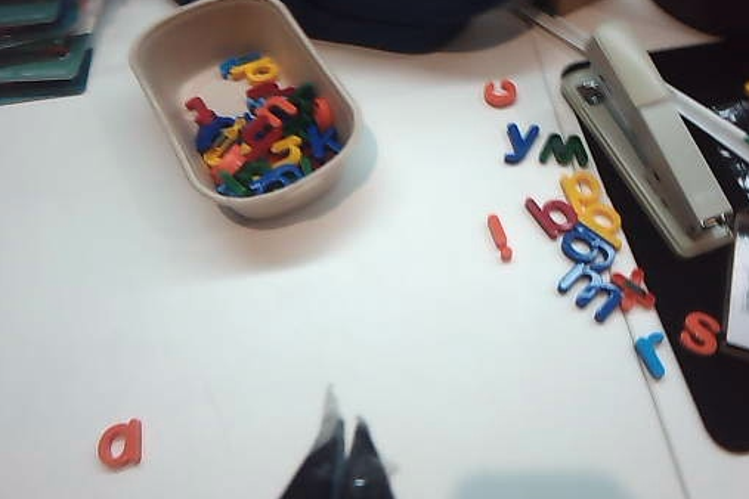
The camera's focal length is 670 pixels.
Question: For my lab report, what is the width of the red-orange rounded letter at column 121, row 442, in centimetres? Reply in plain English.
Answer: The width across the red-orange rounded letter at column 121, row 442 works out to 2.4 centimetres.

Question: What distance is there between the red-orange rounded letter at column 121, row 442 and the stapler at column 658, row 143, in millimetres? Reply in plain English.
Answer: Straight-line distance, the red-orange rounded letter at column 121, row 442 to the stapler at column 658, row 143: 350 millimetres.

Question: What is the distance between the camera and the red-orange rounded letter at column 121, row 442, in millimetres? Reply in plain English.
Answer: The depth of the red-orange rounded letter at column 121, row 442 is 365 millimetres.

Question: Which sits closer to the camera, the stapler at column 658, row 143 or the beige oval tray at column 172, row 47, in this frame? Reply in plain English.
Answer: From the camera's viewpoint, the closer of the stapler at column 658, row 143 and the beige oval tray at column 172, row 47 is the stapler.

